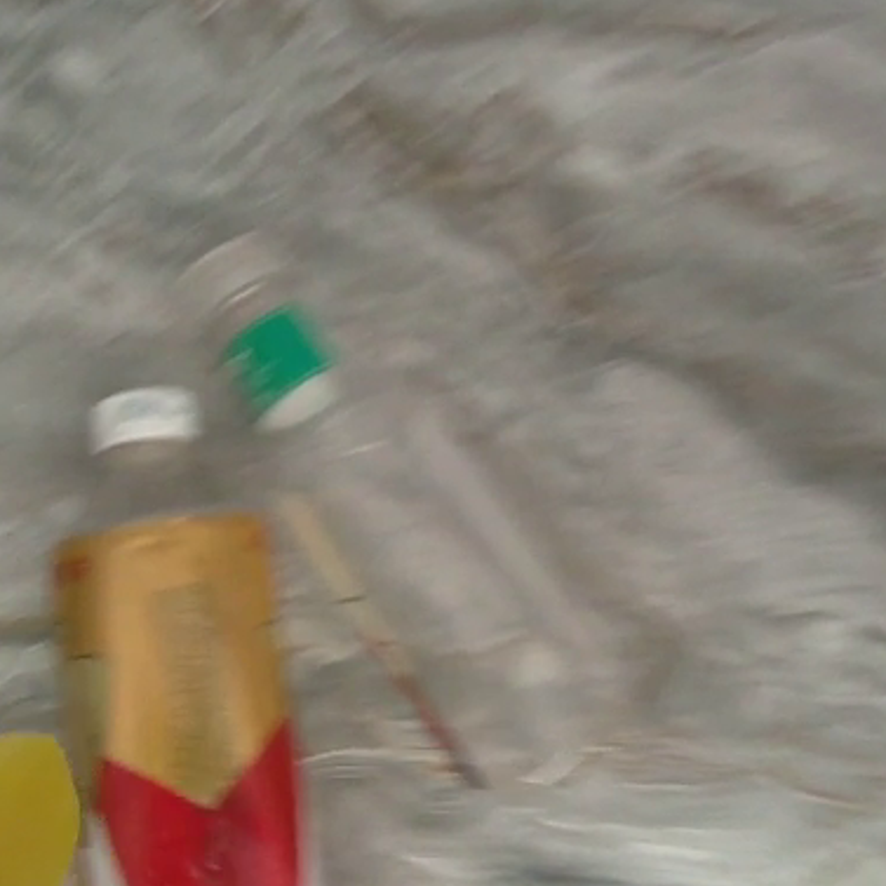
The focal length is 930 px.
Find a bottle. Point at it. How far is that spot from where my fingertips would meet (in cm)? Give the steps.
Where the fingertips would meet: at (529, 790), depth ≈ 9.3 cm
Bottle: at (193, 870), depth ≈ 24.3 cm
Forward = object depth − fingertip depth = 24.3 − 9.3 = 15.0 cm
Right of the fingertips ≈ -8.7 cm
Down from the fingertips ≈ 7.8 cm
Total distance = √(forward² + right² + down²) = √(15.0² + (-8.7)² + 7.8²) = 19.0 cm
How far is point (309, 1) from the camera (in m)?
0.388
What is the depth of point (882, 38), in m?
0.487
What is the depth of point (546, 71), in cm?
41.6
